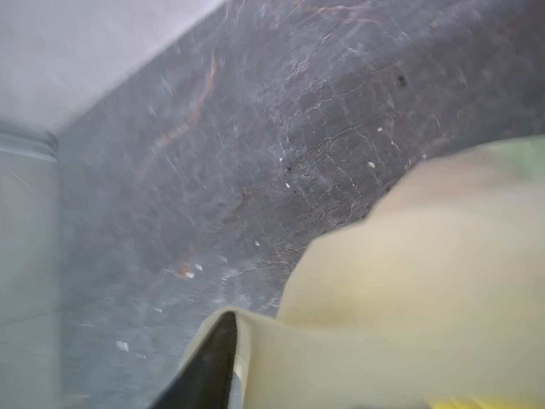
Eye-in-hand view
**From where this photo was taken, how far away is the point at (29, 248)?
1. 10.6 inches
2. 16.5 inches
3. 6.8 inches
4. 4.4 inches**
2.

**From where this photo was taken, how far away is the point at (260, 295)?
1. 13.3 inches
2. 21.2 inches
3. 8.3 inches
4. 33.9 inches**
3.

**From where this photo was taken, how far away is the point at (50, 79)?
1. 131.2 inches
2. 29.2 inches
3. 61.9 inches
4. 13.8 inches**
4.

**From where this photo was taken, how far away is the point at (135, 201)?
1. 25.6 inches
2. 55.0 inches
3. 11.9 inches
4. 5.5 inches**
3.

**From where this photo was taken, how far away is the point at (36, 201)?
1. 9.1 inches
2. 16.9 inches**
2.

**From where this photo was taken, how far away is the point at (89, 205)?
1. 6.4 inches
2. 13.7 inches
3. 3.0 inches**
2.

